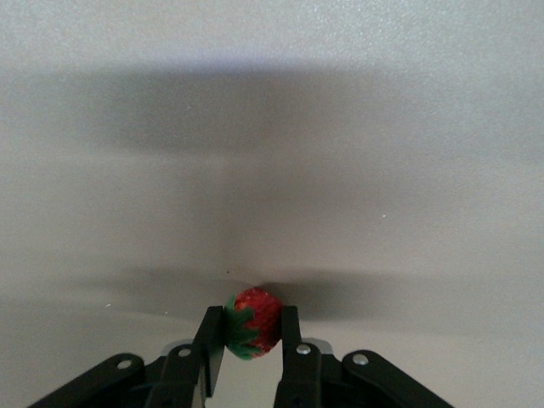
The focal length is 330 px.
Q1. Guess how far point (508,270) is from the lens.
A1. roughly 6 in

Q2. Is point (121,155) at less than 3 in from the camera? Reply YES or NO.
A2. NO

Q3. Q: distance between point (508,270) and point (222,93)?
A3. roughly 6 in

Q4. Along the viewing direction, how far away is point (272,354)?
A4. roughly 7 in

